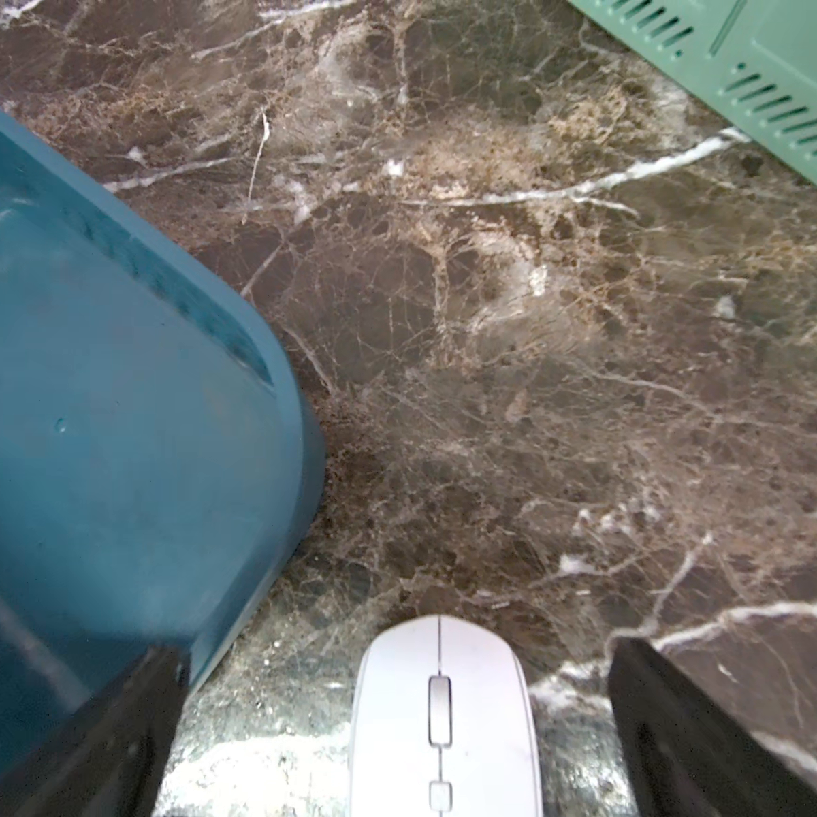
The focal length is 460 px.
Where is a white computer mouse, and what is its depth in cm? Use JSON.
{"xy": [442, 733], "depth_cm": 13.7}
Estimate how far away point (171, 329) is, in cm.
19.7
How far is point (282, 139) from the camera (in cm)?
20.8
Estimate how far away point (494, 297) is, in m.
0.182
